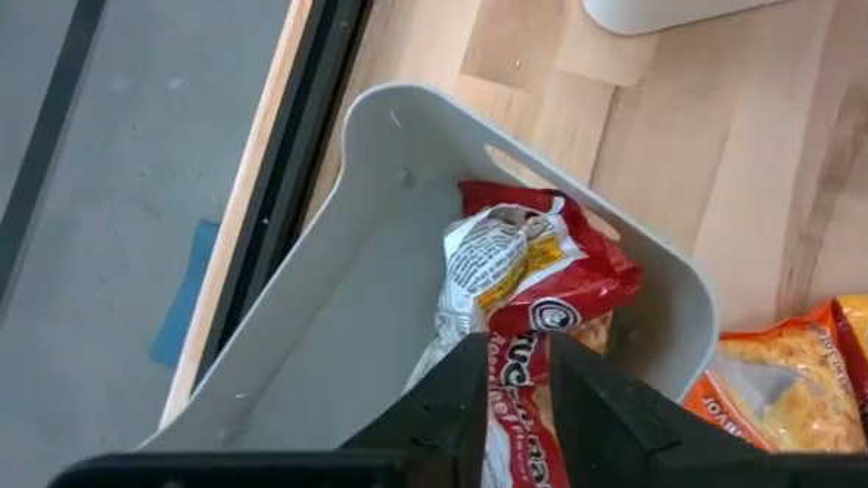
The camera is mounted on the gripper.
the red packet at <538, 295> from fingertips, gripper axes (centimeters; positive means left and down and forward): (-0.8, -0.1, +3.0)
